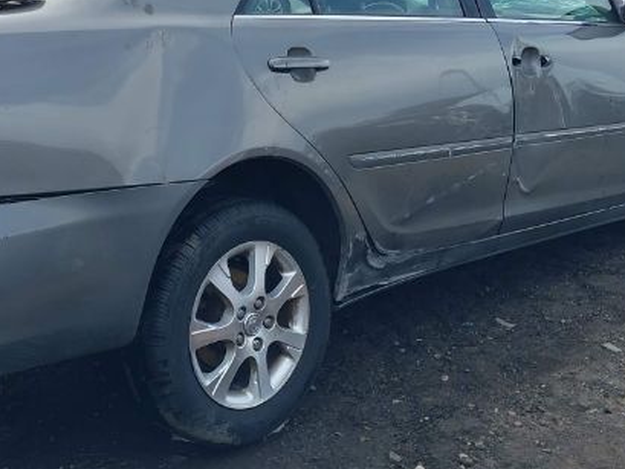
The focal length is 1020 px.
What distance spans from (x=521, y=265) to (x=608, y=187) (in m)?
0.55

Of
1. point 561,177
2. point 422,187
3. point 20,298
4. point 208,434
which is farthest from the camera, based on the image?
point 561,177

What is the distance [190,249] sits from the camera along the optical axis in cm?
280

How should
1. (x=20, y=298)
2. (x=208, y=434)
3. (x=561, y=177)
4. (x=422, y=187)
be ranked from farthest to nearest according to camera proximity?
(x=561, y=177) → (x=422, y=187) → (x=208, y=434) → (x=20, y=298)

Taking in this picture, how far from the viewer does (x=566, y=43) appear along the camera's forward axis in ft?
13.8

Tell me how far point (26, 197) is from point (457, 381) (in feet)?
5.91

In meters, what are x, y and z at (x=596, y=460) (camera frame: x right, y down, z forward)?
(0.82, 0.66, 3.14)

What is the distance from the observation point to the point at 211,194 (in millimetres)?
2974

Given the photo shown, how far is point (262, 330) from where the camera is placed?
3.05 m

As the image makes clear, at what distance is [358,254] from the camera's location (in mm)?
3395

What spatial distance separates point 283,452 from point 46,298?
98cm

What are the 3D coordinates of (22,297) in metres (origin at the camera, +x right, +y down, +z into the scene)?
(-0.70, 0.15, 2.42)

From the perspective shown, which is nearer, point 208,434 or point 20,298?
point 20,298

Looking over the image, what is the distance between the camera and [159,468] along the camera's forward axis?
2989 millimetres

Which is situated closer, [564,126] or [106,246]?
[106,246]

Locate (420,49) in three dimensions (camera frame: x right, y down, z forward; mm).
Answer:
(364, -628, 3516)

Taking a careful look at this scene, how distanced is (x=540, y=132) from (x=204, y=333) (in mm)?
1764

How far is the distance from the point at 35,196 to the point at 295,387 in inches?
43.6

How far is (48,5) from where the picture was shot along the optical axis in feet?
8.59

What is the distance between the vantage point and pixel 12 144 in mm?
2398

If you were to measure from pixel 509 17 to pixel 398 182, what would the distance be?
0.99 metres

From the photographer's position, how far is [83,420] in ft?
10.6

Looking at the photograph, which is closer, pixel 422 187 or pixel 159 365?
pixel 159 365
